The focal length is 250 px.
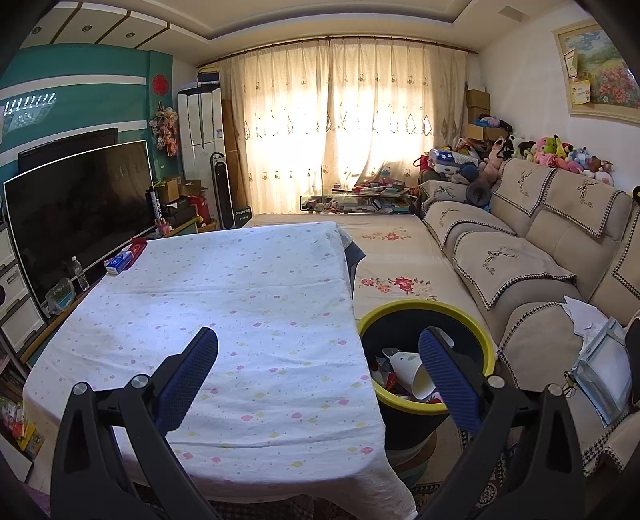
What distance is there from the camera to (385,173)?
8.931ft

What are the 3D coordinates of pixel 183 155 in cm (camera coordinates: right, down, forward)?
(-150.8, -119.5, 228.8)

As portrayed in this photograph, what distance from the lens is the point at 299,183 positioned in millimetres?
2920

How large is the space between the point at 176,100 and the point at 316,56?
5.639ft

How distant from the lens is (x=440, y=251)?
1.68 m

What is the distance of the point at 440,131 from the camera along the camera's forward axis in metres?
2.36

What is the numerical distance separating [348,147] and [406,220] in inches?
44.68

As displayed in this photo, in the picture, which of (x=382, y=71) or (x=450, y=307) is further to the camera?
(x=382, y=71)

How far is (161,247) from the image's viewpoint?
0.58m

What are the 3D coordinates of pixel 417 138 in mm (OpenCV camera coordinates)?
(1177, -1455, 2460)

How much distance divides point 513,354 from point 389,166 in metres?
2.53

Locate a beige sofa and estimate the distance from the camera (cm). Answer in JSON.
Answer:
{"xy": [520, 256], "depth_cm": 89.1}

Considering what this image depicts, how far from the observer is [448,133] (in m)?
2.34

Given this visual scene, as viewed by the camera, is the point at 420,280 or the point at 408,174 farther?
the point at 408,174

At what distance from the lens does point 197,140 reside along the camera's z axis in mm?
2279

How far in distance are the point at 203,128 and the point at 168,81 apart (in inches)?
32.44

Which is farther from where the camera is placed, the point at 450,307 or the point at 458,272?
the point at 458,272

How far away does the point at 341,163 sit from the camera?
9.095 feet

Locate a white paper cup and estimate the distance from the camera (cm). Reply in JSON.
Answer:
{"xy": [408, 370], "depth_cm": 34.4}
